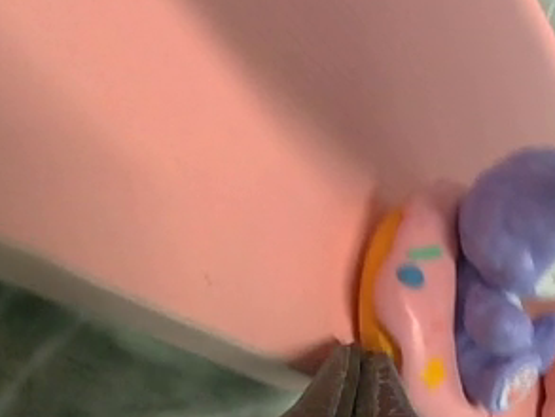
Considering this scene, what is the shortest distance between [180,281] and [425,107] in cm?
10.2

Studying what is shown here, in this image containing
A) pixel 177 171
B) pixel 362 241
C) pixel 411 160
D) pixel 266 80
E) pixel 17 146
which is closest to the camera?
pixel 17 146

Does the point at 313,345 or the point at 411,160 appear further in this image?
the point at 411,160

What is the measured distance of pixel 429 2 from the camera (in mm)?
208

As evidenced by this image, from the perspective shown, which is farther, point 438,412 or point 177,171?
point 438,412

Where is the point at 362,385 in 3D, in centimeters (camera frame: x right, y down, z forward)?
(1.4, 2.9, 11.8)

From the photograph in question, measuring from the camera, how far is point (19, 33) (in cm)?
10.5

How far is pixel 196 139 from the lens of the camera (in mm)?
129

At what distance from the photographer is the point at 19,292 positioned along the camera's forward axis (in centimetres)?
13.2

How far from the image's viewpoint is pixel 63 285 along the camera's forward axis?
11.0 cm

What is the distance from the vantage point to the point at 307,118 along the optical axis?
0.15 metres

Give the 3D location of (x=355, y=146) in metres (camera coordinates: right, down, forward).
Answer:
(0.018, -0.014, 0.168)

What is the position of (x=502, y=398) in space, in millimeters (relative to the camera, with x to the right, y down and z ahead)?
(48, 41, 153)

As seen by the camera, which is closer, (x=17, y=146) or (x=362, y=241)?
(x=17, y=146)

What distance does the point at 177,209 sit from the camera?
0.12m

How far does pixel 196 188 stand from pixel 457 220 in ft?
0.21

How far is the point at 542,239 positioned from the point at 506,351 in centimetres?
2.5

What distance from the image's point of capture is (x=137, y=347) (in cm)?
14.9

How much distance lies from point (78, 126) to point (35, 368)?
1.82 inches

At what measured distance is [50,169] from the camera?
0.348 ft

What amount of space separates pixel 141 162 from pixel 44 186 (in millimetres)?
17

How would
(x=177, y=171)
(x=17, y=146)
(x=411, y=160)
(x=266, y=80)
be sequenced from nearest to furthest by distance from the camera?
(x=17, y=146) → (x=177, y=171) → (x=266, y=80) → (x=411, y=160)
